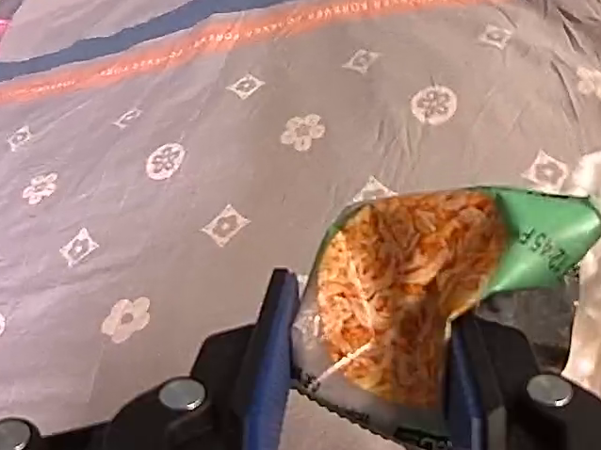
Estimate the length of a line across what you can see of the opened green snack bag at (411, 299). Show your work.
True size ≈ 4.9 cm
Edge pixels: (343, 385), (503, 187)
Size in the image = sqrt((503 - 343)^2 + (385 - 187)^2) = 255 px
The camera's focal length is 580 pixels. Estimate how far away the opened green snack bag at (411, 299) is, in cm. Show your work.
Distance = focal length * true size / size in the image = 580 * 4.9 / 255 = 11.1 cm
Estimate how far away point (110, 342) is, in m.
0.426
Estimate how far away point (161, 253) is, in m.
0.494
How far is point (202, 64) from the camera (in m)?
0.713
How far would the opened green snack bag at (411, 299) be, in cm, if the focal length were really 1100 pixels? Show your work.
Distance = focal length * true size / size in the image = 1100 * 4.9 / 255 = 21.1 cm
